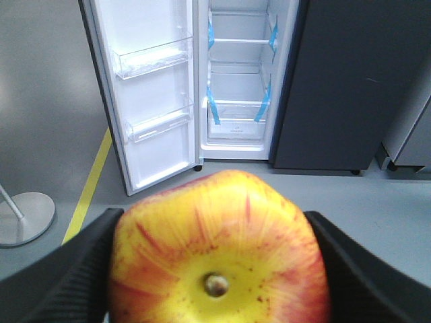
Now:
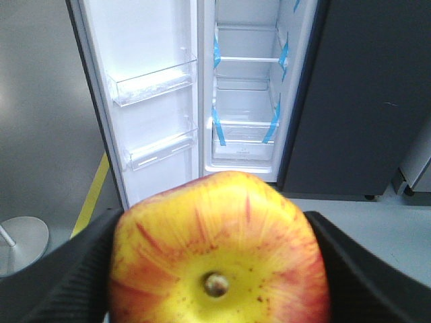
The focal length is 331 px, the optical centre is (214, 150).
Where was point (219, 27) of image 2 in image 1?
[212, 12]
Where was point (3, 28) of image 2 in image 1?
[0, 21]
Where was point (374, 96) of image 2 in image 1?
[356, 73]
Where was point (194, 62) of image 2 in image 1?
[190, 40]
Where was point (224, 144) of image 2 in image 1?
[219, 123]
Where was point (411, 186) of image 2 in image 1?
[394, 160]
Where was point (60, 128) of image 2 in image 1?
[60, 114]
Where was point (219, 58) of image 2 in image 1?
[213, 40]
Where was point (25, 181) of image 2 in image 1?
[29, 161]
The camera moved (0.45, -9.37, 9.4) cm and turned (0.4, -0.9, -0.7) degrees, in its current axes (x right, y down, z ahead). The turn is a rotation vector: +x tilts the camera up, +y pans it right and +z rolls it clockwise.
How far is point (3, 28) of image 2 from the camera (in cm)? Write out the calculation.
Match in image 1: (0, 21)
Lens distortion: small
Without the rotation = (0, 21) rotated by (-0.4, 0.9, 0.7) degrees = (9, 22)
Parallax in x = 9 − 3 = 6 px, too small to triangulate
Depth by eye ≈ 298.0 cm
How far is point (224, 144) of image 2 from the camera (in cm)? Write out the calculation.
Match in image 1: (219, 123)
Lens distortion: small
Without the rotation = (219, 123) rotated by (-0.4, 0.9, 0.7) degrees = (225, 125)
Parallax in y = 125 − 144 = -19 px
Pixels from centre = 125 − 150 = -25 px
Depth = (focal length × move down − pixels from centre × move ahead) / parallax = (331 × (-9.37) − (-25) × 9.4) / (-19) = (-3101.47 − (-235)) / (-19) = -2866.47 / (-19) = 150.9 cm
